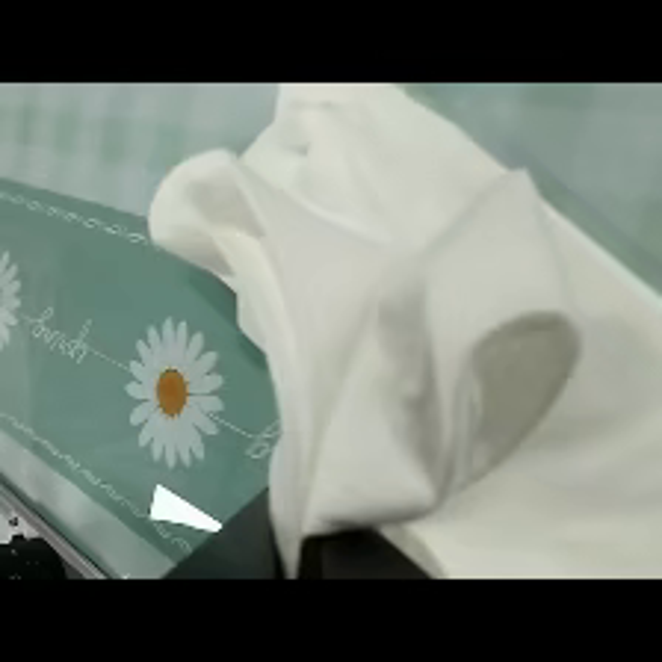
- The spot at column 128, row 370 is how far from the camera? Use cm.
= 60.8
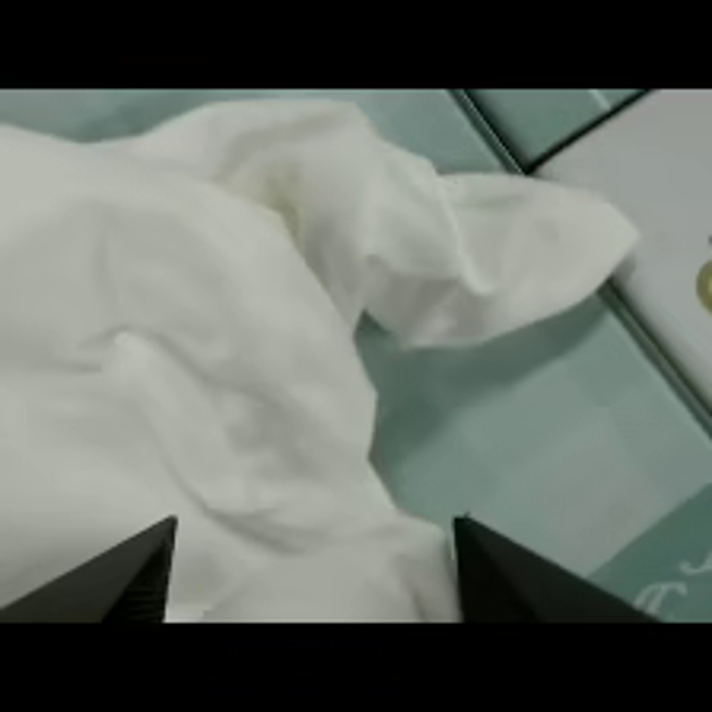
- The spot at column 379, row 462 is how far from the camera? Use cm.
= 26.7
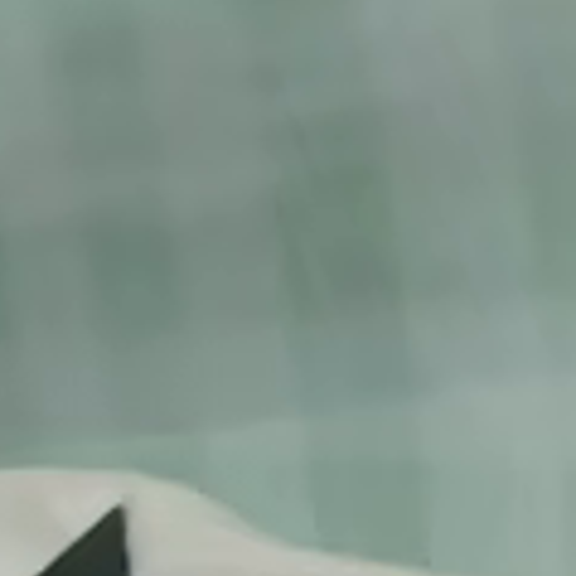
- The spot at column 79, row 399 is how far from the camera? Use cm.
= 42.1
